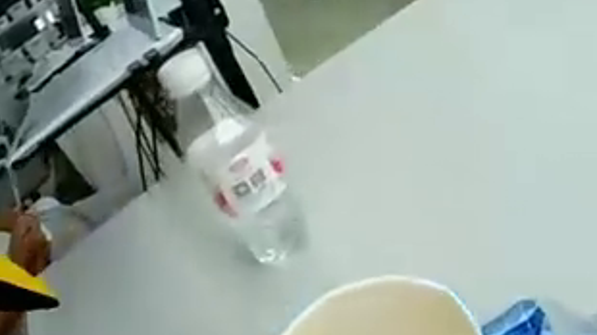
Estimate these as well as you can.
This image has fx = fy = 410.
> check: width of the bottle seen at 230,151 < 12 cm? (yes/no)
Yes.
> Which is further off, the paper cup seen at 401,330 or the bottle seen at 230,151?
The bottle.
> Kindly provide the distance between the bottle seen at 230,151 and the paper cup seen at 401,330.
17.3 cm.
